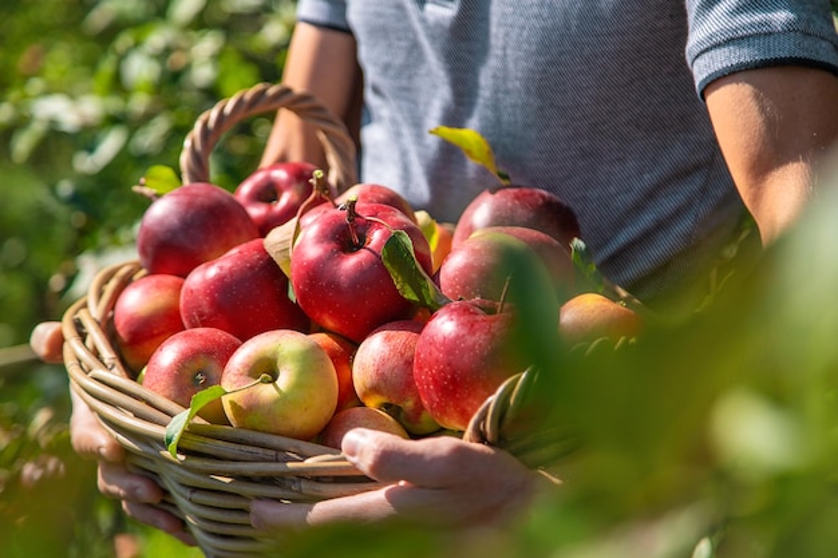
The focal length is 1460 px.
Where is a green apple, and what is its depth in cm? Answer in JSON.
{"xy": [280, 386], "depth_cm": 81.5}
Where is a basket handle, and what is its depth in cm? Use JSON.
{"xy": [263, 105], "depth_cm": 105.0}
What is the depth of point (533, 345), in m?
0.444
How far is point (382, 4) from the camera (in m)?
1.106
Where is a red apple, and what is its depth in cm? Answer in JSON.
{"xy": [352, 268], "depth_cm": 86.6}
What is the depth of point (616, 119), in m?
1.010
